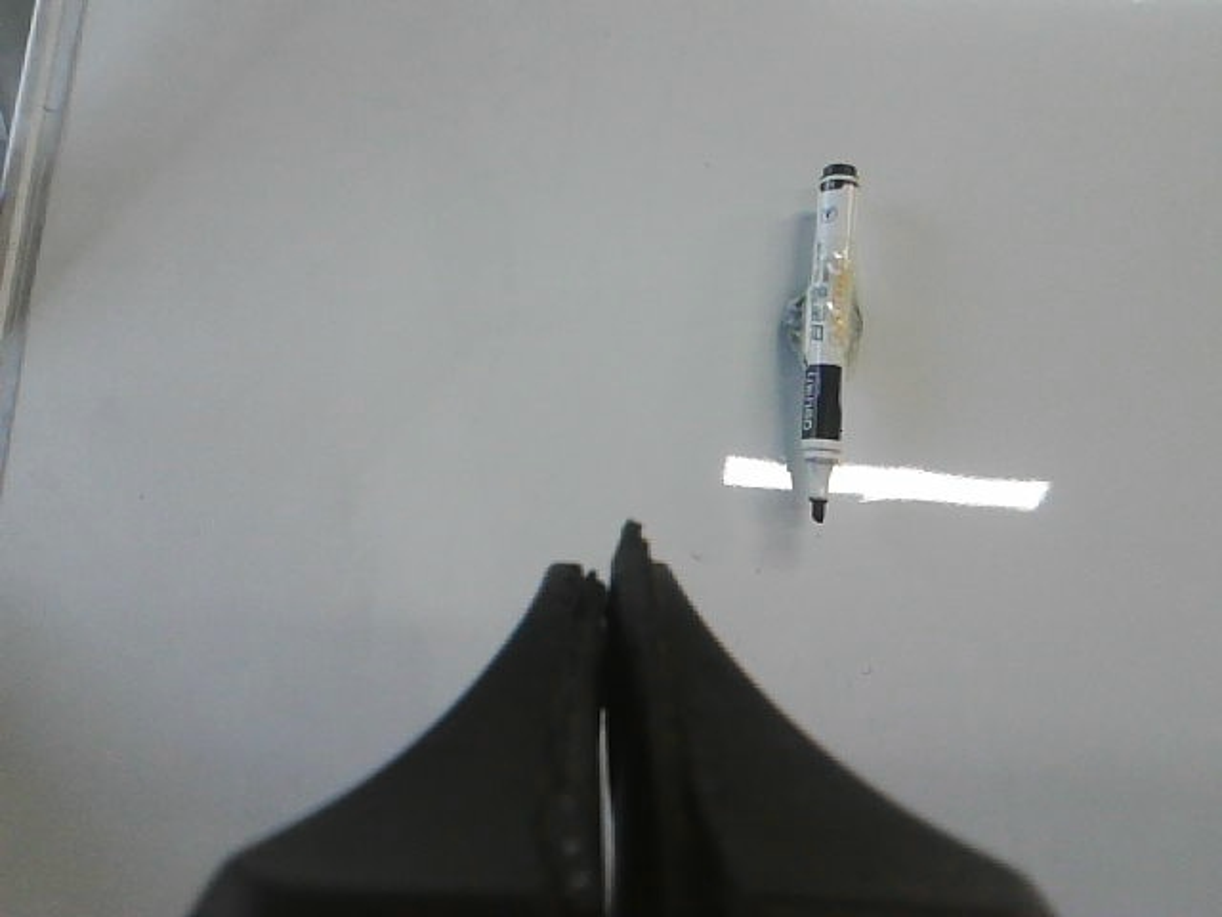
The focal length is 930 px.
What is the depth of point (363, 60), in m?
0.404
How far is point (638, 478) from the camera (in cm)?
37.4
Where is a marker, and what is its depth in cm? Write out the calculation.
Location: (829, 291)
Endpoints: (822, 520), (832, 165)
Span in the image = √((832 − 822)² + (520 − 165)²) = 355 px
True span ≈ 13.7 cm
Distance from the camera = focal length × true span / span in the image = 930 × 13.7 / 355 = 35.9 cm
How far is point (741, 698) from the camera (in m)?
0.088
